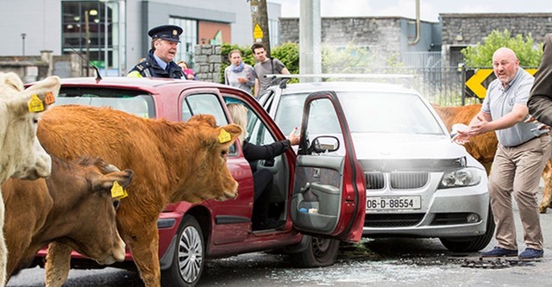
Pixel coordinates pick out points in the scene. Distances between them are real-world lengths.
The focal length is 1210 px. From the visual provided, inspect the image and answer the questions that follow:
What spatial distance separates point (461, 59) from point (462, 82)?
29032 mm

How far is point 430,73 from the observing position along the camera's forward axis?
33625 millimetres

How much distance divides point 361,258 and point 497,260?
1.36 metres

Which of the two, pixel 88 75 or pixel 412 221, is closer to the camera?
pixel 412 221

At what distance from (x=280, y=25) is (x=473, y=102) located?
98.2 ft

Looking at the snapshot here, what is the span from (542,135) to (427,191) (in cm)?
128

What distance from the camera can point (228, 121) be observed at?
10.1 m

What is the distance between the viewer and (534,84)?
9680mm

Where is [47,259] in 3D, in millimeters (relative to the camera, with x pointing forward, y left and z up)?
(8664, 1634, -834)

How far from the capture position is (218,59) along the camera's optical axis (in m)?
32.1

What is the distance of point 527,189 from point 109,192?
20.0 ft

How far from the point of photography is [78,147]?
7617mm

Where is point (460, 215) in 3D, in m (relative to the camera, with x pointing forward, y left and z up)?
(11.86, -1.81, -0.70)

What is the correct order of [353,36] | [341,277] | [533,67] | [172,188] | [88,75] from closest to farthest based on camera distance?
[172,188] < [341,277] < [533,67] < [353,36] < [88,75]

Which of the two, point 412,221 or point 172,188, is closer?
point 172,188

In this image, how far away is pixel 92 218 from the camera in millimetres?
6750

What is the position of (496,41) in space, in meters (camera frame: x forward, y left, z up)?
(50.56, -9.21, 4.25)

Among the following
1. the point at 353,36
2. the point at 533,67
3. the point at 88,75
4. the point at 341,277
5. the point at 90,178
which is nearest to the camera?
the point at 90,178

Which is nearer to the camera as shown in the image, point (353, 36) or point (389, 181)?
point (389, 181)

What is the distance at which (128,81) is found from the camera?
9.52 meters

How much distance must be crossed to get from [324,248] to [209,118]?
2807 millimetres

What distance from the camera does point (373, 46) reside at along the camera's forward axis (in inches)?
2301

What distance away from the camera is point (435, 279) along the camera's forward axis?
34.4ft
